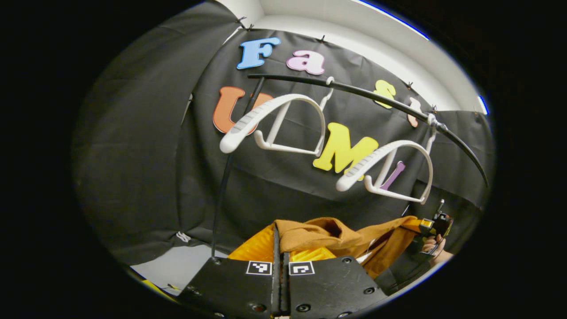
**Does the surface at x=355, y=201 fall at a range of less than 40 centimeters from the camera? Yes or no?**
No

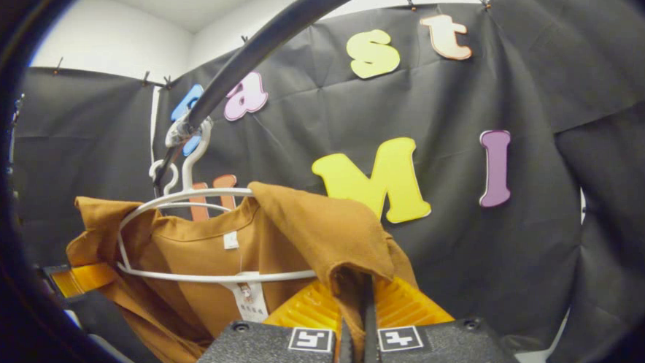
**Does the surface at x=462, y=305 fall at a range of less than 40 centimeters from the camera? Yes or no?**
No

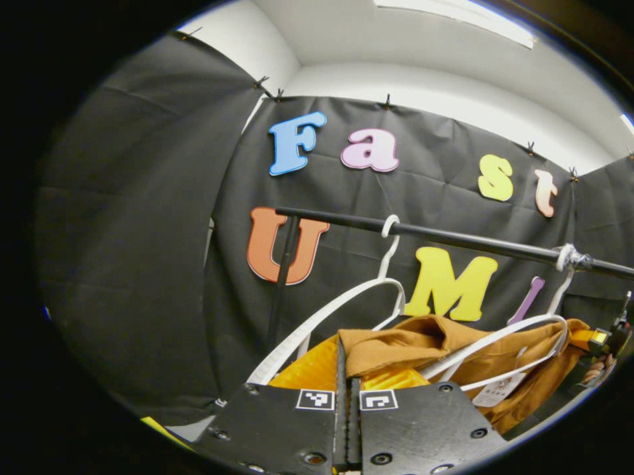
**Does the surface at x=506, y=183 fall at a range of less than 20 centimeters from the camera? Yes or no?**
No

